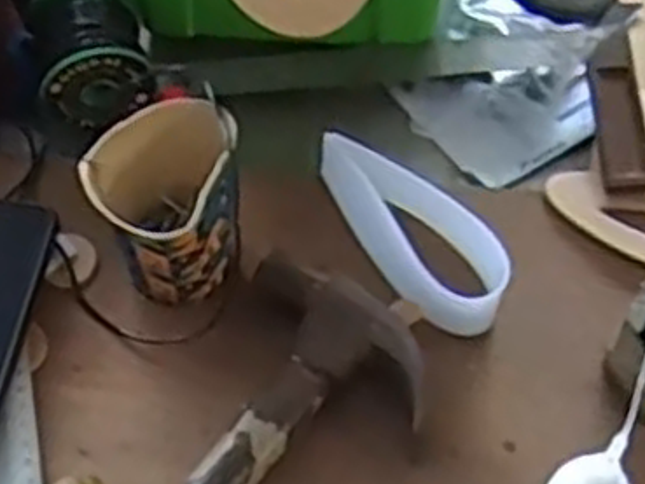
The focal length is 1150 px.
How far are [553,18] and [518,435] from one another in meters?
0.287

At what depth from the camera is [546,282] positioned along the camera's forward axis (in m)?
0.641

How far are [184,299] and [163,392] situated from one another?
5.2 centimetres

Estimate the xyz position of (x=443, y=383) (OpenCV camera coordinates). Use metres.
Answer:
(0.062, 0.073, 0.602)

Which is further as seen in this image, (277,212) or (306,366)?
(277,212)

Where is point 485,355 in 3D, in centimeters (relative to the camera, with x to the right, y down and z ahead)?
(8.5, 6.0, 61.4)

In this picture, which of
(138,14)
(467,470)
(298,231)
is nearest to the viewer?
(467,470)

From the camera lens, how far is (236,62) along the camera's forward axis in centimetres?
73.4

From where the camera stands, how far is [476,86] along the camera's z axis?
700 mm

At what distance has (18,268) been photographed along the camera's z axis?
59.9 centimetres

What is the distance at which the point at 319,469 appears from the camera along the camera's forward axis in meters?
0.572

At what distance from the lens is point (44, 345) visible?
0.602 m

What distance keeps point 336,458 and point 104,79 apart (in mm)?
259

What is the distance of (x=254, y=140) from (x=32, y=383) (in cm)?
20.4

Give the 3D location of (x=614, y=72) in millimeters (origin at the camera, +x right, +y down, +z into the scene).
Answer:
(169, -98, 691)

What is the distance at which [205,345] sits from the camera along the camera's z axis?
603mm

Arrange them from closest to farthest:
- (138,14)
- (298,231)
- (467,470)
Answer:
(467,470)
(298,231)
(138,14)

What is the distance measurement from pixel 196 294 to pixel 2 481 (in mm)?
140

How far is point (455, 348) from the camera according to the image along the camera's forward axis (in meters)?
0.615

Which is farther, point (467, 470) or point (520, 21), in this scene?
point (520, 21)

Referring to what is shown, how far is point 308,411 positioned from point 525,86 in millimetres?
256

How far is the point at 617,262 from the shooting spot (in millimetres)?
645

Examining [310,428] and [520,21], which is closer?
[310,428]
